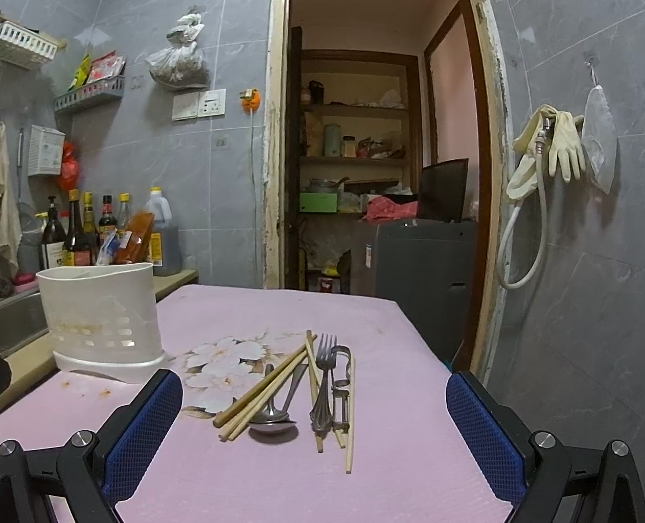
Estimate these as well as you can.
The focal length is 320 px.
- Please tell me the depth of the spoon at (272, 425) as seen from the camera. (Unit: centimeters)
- approximately 23.7 cm
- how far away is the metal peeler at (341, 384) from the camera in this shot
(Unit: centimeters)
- approximately 31.6 cm
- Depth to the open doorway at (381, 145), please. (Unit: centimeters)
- approximately 210.8 cm
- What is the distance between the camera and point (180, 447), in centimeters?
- approximately 20.6 cm
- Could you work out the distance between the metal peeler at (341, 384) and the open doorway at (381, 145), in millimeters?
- approximately 2073 mm
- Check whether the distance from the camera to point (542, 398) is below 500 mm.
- no
